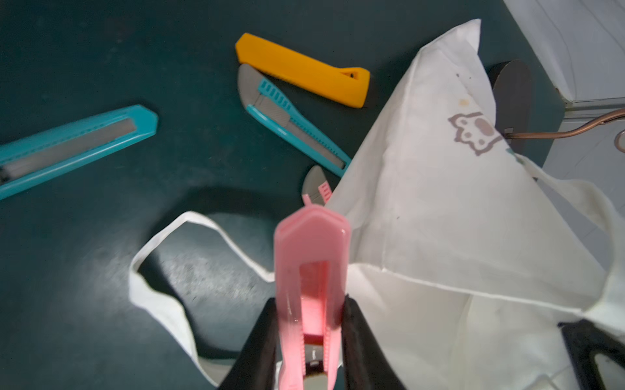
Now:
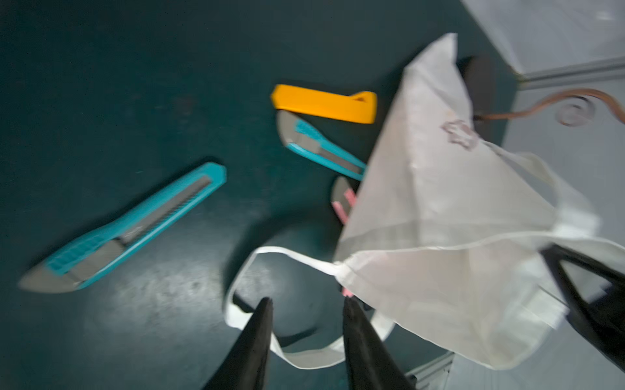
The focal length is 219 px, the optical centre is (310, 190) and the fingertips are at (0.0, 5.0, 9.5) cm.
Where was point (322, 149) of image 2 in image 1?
[291, 124]
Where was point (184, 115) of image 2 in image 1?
[115, 42]
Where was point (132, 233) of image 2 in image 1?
[21, 166]
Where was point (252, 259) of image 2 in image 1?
[175, 226]
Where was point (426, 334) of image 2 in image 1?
out of view
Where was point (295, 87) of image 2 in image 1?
[267, 40]
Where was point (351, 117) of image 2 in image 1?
[337, 94]
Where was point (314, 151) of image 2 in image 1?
[281, 123]
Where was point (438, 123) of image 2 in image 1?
[447, 114]
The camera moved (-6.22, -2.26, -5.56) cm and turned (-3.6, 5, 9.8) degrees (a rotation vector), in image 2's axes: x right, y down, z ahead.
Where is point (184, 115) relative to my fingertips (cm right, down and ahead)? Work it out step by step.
Same point in image 1: (115, 42)
Lens distortion: small
Corrected for the turn = (115, 42) rotated by (3.6, -5, -9.8) degrees = (40, 48)
Shift in x = 40 − 184 = -144 px
Pixels from centre = 40 − 310 = -270 px
Depth = (focal length × move right − pixels from centre × move ahead) ÷ shift = (219 × (-6.22) − (-270) × (-5.56)) ÷ (-144) = (-1362.18 − 1501.2) ÷ (-144) = -2863.38 ÷ (-144) = 19.9 cm
Right of the camera ≈ -11.5 cm
Down from the camera ≈ -6.4 cm
From the fingertips = (right, down, depth) − fingertips = (-11.5, -6.4, 19.9) − (0.0, 5.0, 9.5) = (-11.5, -11.4, 10.4) cm
Is that point where the fingertips would close? no
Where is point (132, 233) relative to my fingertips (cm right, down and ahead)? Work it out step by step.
Same point in image 1: (21, 166)
Lens distortion: small
Corrected for the turn = (21, 166) rotated by (3.6, -5, -9.8) degrees = (-40, 206)
Shift in x = -40 − 132 = -172 px
Pixels from centre = -40 − 310 = -350 px
Depth = (focal length × move right − pixels from centre × move ahead) ÷ shift = (219 × (-6.22) − (-350) × (-5.56)) ÷ (-172) = (-1362.18 − 1946) ÷ (-172) = -3308.18 ÷ (-172) = 19.2 cm
Right of the camera ≈ -15.7 cm
Down from the camera ≈ 3.5 cm
From the fingertips = (right, down, depth) − fingertips = (-15.7, 3.5, 19.2) − (0.0, 5.0, 9.5) = (-15.7, -1.5, 9.7) cm
Is that point where the fingertips would close? no
